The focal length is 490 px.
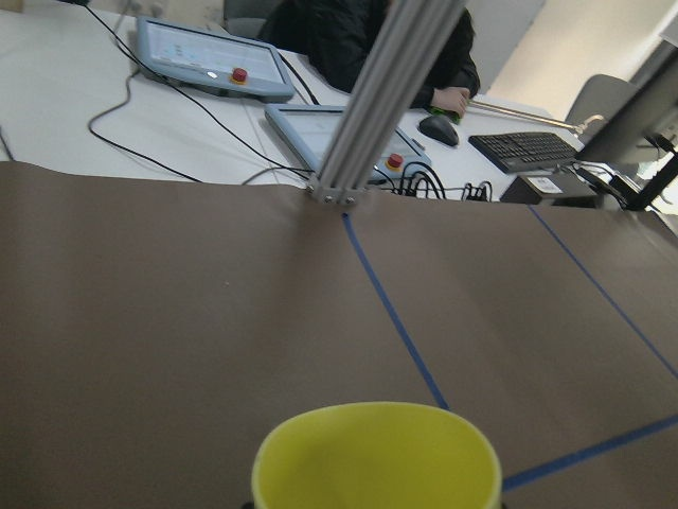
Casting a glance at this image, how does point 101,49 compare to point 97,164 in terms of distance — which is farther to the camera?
point 101,49

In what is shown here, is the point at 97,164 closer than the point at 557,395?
No

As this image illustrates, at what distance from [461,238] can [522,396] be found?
24.2cm

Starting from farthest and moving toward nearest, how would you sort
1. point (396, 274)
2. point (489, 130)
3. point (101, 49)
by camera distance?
1. point (489, 130)
2. point (101, 49)
3. point (396, 274)

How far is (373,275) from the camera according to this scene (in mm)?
550

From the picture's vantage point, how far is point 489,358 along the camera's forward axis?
0.52m

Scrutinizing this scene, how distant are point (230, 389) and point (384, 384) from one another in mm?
140

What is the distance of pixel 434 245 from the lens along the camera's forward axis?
2.098 ft

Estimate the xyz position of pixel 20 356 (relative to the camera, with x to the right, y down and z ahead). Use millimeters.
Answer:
(-223, 70, 343)

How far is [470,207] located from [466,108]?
0.59 m

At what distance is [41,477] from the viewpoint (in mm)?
297

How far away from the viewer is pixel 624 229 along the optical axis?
0.91 metres

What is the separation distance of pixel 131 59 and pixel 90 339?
0.64 m

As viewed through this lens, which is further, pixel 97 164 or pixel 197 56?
pixel 197 56

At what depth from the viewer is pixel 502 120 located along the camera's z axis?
1266mm

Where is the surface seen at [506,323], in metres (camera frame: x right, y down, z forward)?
(0.197, 0.079, 0.578)

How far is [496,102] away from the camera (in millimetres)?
1376

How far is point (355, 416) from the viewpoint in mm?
174

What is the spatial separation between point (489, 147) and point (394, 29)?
0.64 meters

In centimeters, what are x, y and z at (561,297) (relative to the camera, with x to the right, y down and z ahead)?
(30.2, 5.5, 66.5)

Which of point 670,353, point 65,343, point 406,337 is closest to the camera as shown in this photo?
point 65,343

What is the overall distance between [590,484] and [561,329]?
0.20 m

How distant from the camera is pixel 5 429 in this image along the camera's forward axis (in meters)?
0.31
